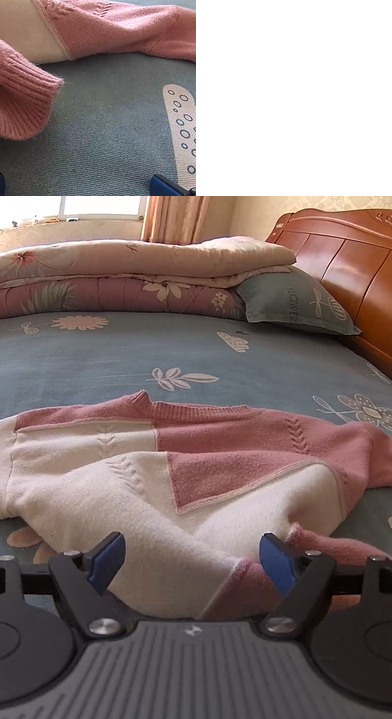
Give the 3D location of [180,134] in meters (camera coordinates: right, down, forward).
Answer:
(0.069, 0.028, 0.176)

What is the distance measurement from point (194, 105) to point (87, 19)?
0.454ft

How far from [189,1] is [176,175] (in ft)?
1.685

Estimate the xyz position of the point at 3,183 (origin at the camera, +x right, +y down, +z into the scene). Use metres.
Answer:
(-0.060, 0.054, 0.126)

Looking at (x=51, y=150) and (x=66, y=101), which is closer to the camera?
(x=51, y=150)

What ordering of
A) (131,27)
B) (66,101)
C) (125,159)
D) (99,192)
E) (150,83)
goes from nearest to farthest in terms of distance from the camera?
(99,192) → (125,159) → (66,101) → (150,83) → (131,27)

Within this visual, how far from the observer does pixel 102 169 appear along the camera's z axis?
0.492ft

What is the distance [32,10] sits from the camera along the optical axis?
0.665 feet

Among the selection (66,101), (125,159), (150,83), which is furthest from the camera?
(150,83)

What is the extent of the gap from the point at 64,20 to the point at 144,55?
0.105 meters

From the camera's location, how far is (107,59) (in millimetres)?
255

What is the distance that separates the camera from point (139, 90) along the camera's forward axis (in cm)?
21.7

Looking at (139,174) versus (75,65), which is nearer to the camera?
(139,174)

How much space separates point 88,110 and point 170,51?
13.6 centimetres

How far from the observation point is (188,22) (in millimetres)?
283

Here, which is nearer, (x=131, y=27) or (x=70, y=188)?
(x=70, y=188)

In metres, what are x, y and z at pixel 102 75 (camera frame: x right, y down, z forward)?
(0.004, -0.023, 0.231)

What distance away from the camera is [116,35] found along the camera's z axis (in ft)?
0.781

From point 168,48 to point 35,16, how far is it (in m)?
0.158

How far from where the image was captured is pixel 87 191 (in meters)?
0.136

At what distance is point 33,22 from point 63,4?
42mm

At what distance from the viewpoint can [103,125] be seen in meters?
0.180

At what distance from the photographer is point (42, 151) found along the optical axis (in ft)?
0.518
